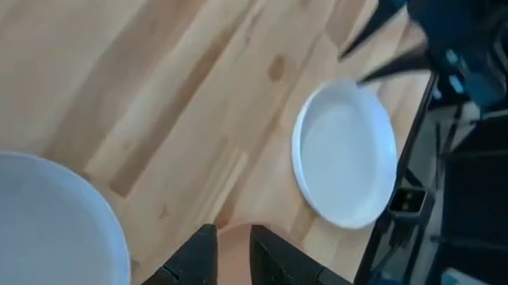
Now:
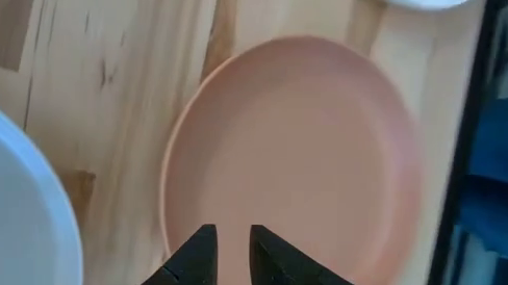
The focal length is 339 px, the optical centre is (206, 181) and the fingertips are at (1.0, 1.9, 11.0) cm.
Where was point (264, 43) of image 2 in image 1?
[249, 223]
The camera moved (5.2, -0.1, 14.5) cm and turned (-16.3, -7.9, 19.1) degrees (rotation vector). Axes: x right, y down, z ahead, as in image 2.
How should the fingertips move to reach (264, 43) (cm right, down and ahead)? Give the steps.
In image 1: (249, 223)
Lens distortion: small
With the camera's turn undone = (249, 223) rotated by (16.3, 7.9, -19.1) degrees = (293, 102)
Shift in y = 102 - 43 = 59 px
Pixels from centre = 102 - 181 = -79 px
Depth = (focal length · move down - pixels from centre · move ahead) / shift = (339 · (-0.1) - (-79) · 14.5) / 59 = (-33.9 - (-1145.5)) / 59 = 1111.6 / 59 = 18.8 cm
Right of the camera = (x - centre x) · depth / focal length = (264 - 206) · 18.8 / 339 = 3.2 cm
Down from the camera = (y - centre y) · depth / focal length = (43 - 181) · 18.8 / 339 = -7.7 cm
Offset = (right, down, depth) - fingertips = (3.2, -7.7, 18.8) - (1.0, 1.9, 11.0) = (2.2, -9.6, 7.8) cm
Is that point where the fingertips would close? no
